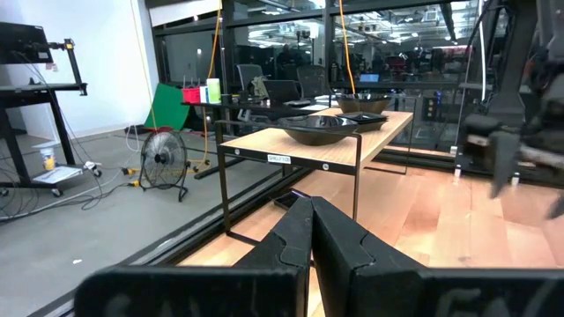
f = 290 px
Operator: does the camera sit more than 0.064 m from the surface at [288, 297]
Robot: nope
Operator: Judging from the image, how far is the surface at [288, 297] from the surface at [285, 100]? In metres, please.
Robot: That's roughly 2.79 m.
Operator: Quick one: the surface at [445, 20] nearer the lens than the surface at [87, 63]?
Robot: yep
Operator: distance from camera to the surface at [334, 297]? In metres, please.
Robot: I'd say 0.07 m.
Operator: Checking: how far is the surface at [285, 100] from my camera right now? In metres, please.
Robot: The camera is 2.76 m from the surface at [285, 100].
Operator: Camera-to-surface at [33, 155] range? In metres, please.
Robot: It's roughly 3.61 m from the lens.
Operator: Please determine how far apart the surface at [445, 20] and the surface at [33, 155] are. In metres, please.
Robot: Best guess: 5.29 m.
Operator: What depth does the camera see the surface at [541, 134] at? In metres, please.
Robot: The surface at [541, 134] sits about 0.33 m away.
